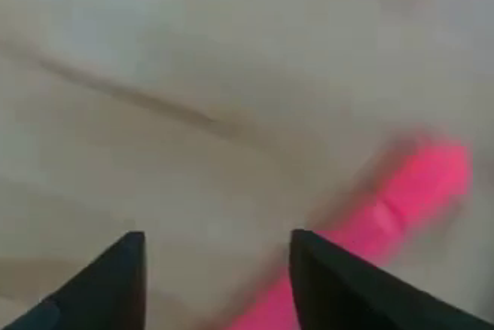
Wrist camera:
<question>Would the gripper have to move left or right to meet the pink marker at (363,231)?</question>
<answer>right</answer>
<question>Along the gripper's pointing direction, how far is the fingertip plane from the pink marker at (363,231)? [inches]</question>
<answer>1.6</answer>
